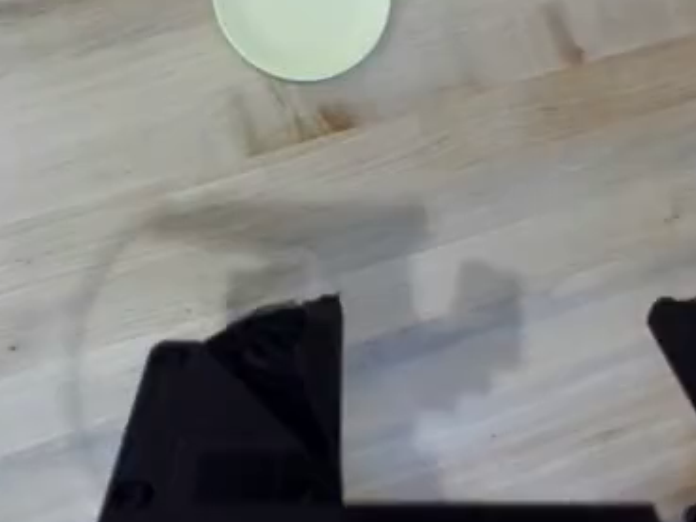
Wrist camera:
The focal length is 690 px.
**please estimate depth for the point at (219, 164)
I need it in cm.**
about 44.5 centimeters

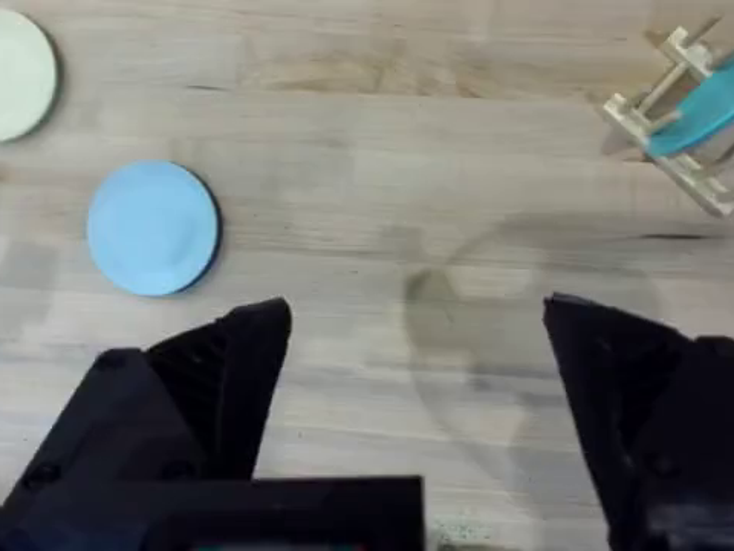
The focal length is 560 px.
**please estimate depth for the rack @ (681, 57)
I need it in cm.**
about 41.2 centimeters

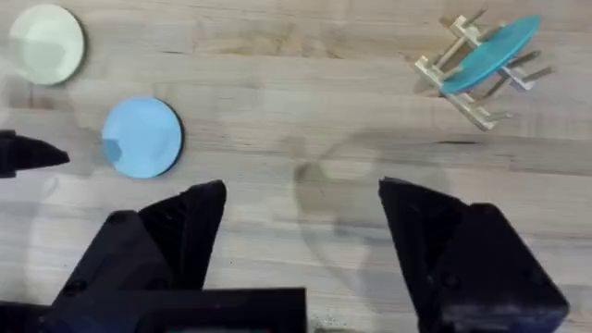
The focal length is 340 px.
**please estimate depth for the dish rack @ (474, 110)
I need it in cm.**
about 43.0 centimeters

